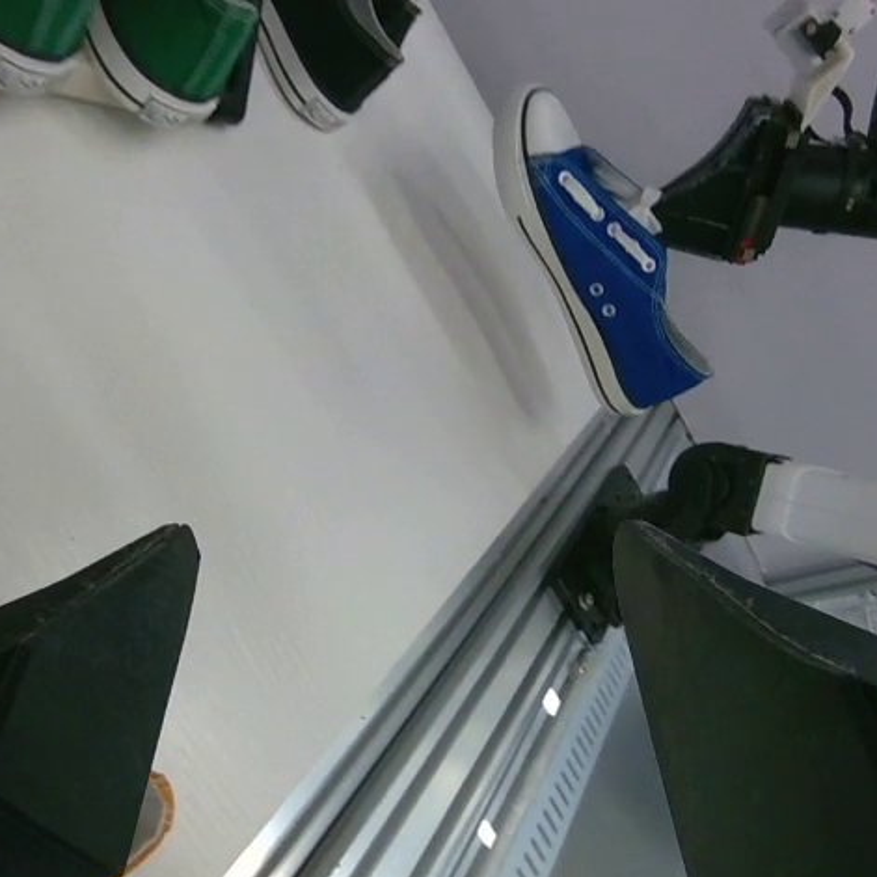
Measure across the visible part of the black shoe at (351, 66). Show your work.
Actual span ≈ 9.0 cm
Endpoints: (269, 66), (397, 66)
Span in the image = 397 - 269 = 128 px
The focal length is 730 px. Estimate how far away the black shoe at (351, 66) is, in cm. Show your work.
Depth = focal length * actual span / span in the image = 730 * 9.0 / 128 = 51.3 cm
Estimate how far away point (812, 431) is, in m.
0.803
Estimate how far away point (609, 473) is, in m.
0.675
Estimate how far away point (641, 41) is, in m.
0.727
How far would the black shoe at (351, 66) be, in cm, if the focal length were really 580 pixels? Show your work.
Depth = focal length * actual span / span in the image = 580 * 9.0 / 128 = 40.8 cm
